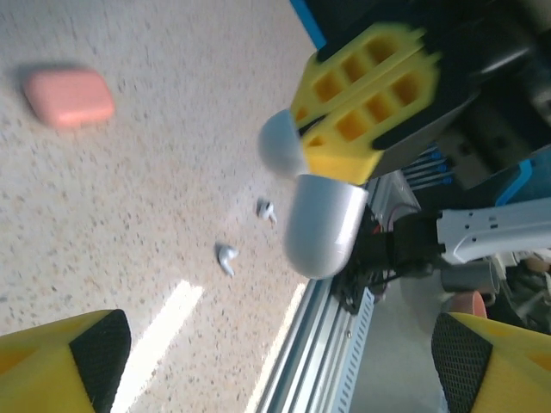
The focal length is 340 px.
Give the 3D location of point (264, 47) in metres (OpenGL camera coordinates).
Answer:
(-0.016, 0.232, -0.489)

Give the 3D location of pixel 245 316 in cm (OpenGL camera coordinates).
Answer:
(-3.2, -12.1, -36.6)

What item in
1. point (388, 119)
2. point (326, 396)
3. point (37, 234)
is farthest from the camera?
point (326, 396)

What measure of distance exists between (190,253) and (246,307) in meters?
0.092

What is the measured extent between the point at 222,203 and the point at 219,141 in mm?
74

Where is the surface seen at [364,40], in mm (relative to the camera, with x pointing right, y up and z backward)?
(34, 63, -127)

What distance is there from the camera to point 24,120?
0.247 metres

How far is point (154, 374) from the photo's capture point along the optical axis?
28.1 centimetres

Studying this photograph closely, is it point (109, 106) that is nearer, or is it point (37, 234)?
point (37, 234)

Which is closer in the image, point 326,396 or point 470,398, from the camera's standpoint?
point 470,398

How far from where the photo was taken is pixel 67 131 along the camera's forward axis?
0.267m

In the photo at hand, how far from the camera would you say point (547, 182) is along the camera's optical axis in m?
0.675

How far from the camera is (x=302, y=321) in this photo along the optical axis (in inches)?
17.07

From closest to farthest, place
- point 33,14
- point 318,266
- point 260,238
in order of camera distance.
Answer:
point 318,266 < point 33,14 < point 260,238

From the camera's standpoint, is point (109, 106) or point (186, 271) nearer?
point (109, 106)

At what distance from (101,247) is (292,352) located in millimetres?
257

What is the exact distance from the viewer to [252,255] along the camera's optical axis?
39.2 centimetres

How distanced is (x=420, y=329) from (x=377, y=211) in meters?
0.282

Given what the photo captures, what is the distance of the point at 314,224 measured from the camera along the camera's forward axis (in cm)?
9.5

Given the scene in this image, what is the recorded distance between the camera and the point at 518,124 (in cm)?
13.1

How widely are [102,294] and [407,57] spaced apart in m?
0.265

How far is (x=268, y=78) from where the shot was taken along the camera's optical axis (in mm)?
480

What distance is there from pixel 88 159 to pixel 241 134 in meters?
0.187
